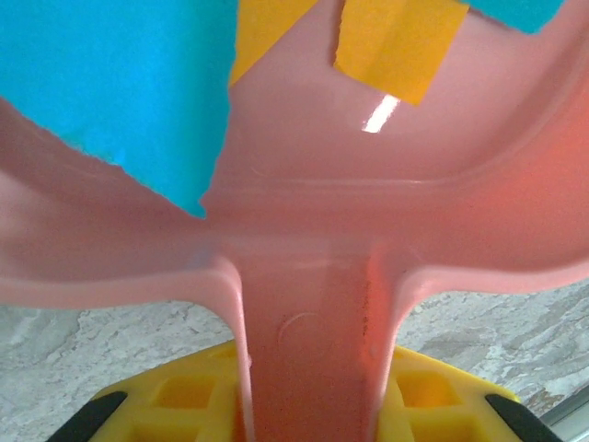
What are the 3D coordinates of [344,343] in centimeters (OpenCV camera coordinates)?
(0.8, 2.2, 6.4)

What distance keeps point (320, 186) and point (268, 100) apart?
0.02 metres

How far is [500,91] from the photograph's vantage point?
81mm

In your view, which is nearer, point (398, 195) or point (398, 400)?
point (398, 400)

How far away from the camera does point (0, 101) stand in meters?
0.07

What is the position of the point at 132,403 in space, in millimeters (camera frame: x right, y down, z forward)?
(-29, 31, 61)

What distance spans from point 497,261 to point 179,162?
0.06 meters

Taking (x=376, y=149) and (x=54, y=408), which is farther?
(x=54, y=408)

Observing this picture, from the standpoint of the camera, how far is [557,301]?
12.0 cm

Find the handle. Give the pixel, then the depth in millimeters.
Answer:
[308,341], 63 millimeters

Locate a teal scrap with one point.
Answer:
[110,83]

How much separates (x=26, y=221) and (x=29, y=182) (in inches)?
0.44

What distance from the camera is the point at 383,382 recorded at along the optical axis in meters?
0.06

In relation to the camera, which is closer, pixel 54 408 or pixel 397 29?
pixel 397 29

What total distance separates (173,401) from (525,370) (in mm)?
136

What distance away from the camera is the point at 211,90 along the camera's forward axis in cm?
7.2

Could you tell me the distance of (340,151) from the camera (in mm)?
84

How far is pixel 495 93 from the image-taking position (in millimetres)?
81

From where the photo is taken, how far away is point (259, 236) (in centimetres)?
6.9
